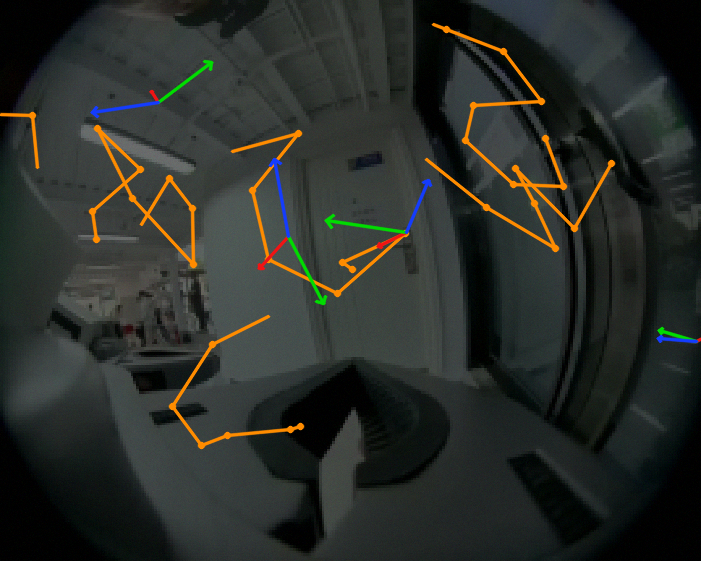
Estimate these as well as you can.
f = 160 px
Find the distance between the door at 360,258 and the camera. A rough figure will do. around 1.3 metres
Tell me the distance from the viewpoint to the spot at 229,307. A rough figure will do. around 1.6 metres
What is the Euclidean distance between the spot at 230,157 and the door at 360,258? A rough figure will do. around 2.1 metres
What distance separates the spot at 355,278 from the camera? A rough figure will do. around 1.3 metres
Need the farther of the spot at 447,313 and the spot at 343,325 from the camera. the spot at 343,325
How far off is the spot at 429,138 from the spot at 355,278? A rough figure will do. around 1.3 metres
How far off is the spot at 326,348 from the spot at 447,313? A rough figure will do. around 1.0 metres
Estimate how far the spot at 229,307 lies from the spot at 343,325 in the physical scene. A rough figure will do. around 1.3 metres
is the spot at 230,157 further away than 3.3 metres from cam no
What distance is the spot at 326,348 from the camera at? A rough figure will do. around 1.4 metres
